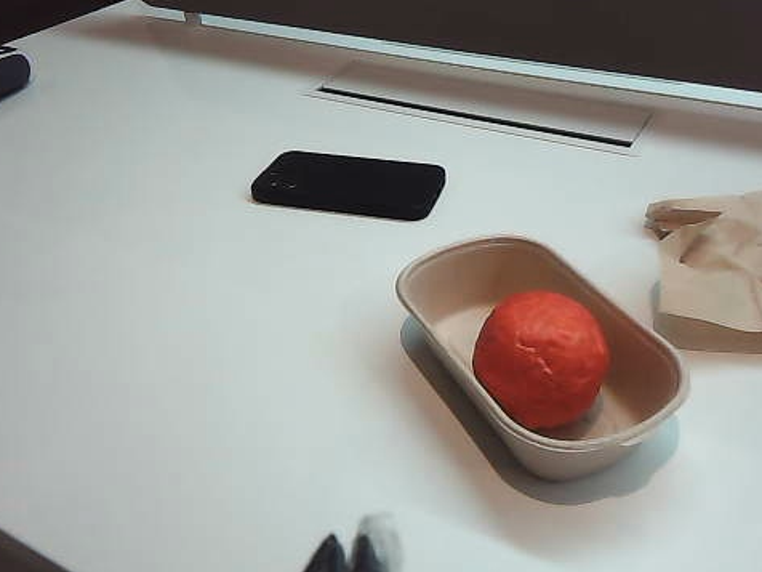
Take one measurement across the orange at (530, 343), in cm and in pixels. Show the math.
True span ≈ 7.3 cm
Opposite edges: (494, 307), (592, 405)
Span in the image = √((592 - 494)² + (405 - 307)²) = 139 px
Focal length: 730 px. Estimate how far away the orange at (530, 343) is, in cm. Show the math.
Distance = focal length × true span / span in the image = 730 × 7.3 / 139 = 38.3 cm
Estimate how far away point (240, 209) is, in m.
0.638
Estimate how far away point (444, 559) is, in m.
0.354
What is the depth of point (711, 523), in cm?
36.6
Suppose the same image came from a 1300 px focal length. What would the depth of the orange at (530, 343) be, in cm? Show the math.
Distance = focal length × true span / span in the image = 1300 × 7.3 / 139 = 68.3 cm
